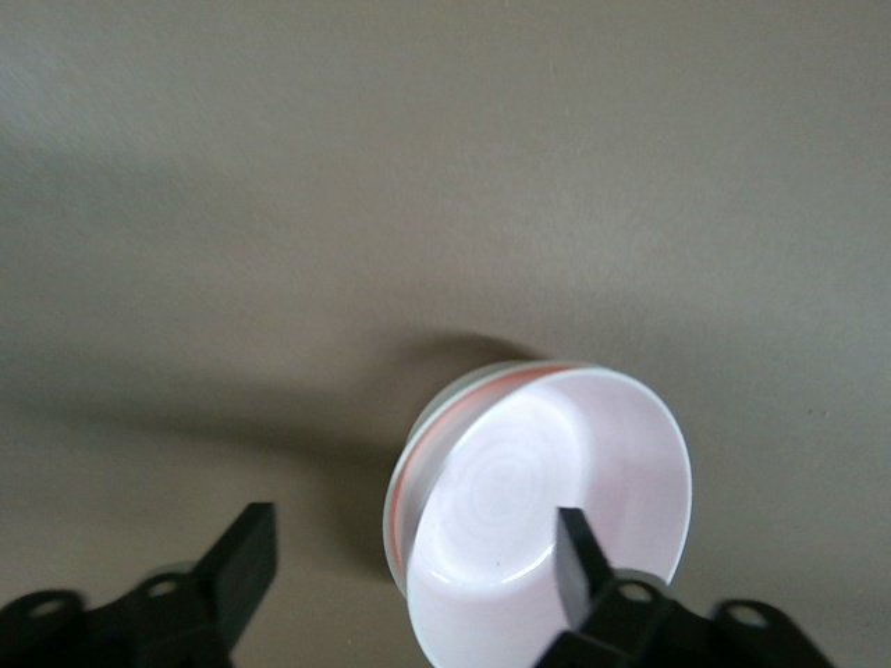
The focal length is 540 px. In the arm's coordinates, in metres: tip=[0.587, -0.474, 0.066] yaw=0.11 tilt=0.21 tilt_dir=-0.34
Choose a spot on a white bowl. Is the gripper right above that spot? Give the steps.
White bowl: pixel (405, 482)
Going straight down, the gripper lands at: (411, 526)
Error right in the image ≈ -0.001 m
Error up in the image ≈ 0.009 m
Image right, in the arm's axes = (cos(yaw), sin(yaw)) = (cos(0.11), sin(0.11)) = (0.994, 0.110)
Image up, in the arm's axes = (-sin(yaw), cos(yaw)) = (-0.110, 0.994)
Move = error right × image right + error up × image up = -0.001 × (0.994, 0.110) + 0.009 × (-0.110, 0.994) = (-0.002, 0.009) m
Target = tip + move = (0.587, -0.474) + (-0.002, 0.009) = (0.585, -0.465) m
Length of the move = √((-0.002)² + 0.009²) = 0.009 m
Lined up (within 0.02 m)? 0.009 < 0.02, so yes
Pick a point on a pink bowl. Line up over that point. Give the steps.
Pink bowl: pixel (557, 459)
Going straight down, the gripper lands at: (411, 526)
Error right in the image ≈ 0.066 m
Error up in the image ≈ 0.000 m
Image right, in the arm's axes = (cos(yaw), sin(yaw)) = (cos(0.11), sin(0.11)) = (0.994, 0.110)
Image up, in the arm's axes = (-sin(yaw), cos(yaw)) = (-0.110, 0.994)
Move = error right × image right + error up × image up = 0.066 × (0.994, 0.110) + 0.000 × (-0.110, 0.994) = (0.066, 0.007) m
Target = tip + move = (0.587, -0.474) + (0.066, 0.007) = (0.653, -0.467) m
Length of the move = √(0.066² + 0.007²) = 0.066 m
Already lined up (within 0.02 m)? 0.066 ≥ 0.02, so no
